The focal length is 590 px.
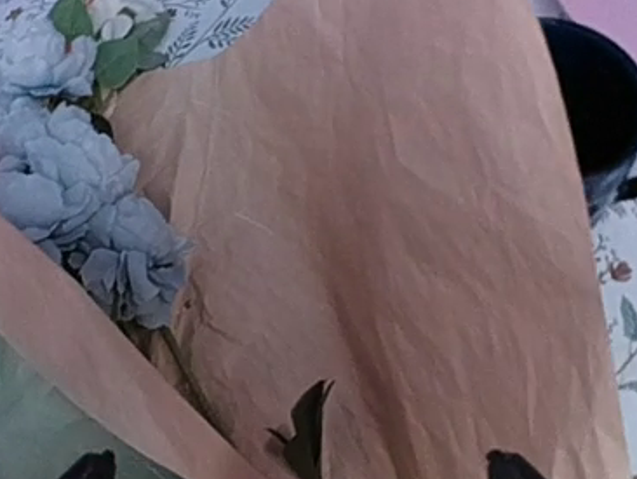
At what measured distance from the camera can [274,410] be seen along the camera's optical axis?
277 millimetres

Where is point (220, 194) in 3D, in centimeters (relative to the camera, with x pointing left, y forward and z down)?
(5.7, 34.3, -2.6)

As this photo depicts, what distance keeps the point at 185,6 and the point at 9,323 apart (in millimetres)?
338

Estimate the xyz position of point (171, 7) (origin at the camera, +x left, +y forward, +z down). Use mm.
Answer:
(115, 431, -181)

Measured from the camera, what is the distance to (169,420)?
0.612 ft

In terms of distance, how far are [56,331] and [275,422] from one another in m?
0.133

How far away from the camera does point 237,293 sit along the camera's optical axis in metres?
0.311

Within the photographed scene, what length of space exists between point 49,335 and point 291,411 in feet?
0.449

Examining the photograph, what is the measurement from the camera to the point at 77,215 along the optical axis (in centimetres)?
26.6

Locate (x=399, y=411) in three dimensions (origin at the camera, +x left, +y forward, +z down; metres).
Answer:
(-0.035, 0.246, 0.074)

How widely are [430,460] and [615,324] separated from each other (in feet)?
0.386

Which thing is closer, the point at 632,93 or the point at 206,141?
the point at 632,93

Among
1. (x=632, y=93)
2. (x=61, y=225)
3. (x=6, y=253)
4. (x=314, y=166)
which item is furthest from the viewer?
(x=314, y=166)

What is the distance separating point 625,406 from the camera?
25.1 centimetres

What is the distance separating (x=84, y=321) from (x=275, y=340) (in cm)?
12.5

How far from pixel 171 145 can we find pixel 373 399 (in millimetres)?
206

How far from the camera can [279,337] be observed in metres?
0.293

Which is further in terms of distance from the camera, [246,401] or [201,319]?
[201,319]

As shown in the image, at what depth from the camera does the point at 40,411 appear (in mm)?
228

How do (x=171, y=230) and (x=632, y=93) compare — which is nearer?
(x=632, y=93)

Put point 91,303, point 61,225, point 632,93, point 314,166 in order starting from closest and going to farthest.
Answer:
point 91,303
point 632,93
point 61,225
point 314,166

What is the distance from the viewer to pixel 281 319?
0.975 feet

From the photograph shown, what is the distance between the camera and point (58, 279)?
18.3cm
